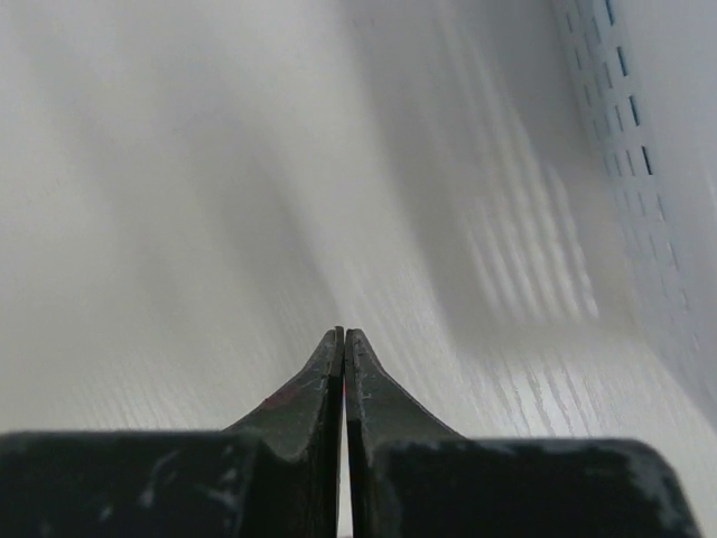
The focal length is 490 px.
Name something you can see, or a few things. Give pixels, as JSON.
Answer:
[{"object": "white lattice basket", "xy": [689, 224]}]

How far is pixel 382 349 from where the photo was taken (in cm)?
17.0

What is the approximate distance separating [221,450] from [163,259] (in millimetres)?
147

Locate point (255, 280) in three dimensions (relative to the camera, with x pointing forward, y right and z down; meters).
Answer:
(0.168, -0.036, 0.004)

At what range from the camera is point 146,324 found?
0.169 metres

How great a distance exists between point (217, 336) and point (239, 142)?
2.65 inches

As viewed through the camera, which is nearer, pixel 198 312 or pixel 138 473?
pixel 138 473

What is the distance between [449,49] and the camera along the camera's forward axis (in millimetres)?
161

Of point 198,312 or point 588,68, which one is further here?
point 198,312

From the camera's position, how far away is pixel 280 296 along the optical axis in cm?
16.8

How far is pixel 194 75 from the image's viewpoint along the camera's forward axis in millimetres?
162

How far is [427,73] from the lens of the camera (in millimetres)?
162

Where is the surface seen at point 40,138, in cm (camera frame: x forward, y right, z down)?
(16.4, -10.8, -4.4)

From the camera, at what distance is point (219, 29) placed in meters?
0.160

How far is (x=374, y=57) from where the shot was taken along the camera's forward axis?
0.161 meters

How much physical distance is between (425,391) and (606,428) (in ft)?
0.220

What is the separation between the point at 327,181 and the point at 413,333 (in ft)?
0.198
